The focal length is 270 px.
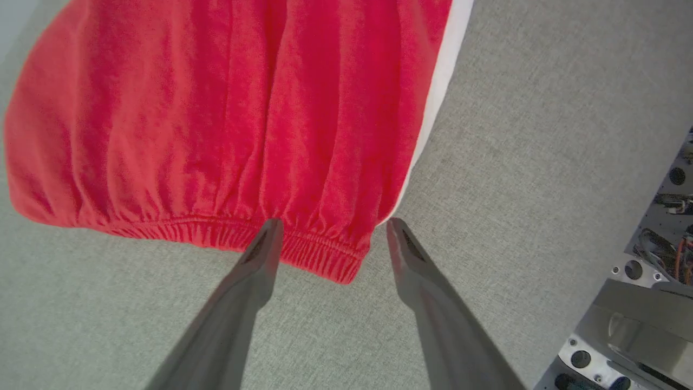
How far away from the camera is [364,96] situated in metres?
0.133

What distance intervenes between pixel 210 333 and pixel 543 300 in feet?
0.585

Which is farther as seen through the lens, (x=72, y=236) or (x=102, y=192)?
(x=72, y=236)

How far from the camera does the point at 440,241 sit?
0.491 ft

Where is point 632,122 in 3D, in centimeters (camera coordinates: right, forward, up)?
(17.0, 14.9, 3.9)

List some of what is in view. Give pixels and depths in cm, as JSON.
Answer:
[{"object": "garment", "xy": [216, 118], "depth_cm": 13.7}]

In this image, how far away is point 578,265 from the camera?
0.152 metres

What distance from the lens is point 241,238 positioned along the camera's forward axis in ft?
0.457

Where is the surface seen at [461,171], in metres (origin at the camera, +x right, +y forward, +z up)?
(0.065, 0.149, 0.008)

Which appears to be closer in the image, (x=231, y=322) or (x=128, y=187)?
(x=231, y=322)

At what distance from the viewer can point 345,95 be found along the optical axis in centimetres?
13.2

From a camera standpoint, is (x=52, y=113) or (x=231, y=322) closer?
(x=231, y=322)

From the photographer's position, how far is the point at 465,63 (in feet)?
0.488

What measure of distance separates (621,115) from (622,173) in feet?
0.113

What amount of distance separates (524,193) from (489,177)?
0.072ft

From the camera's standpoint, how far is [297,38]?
12.9cm

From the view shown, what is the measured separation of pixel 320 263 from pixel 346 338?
2.08 inches

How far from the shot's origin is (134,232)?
14.1cm
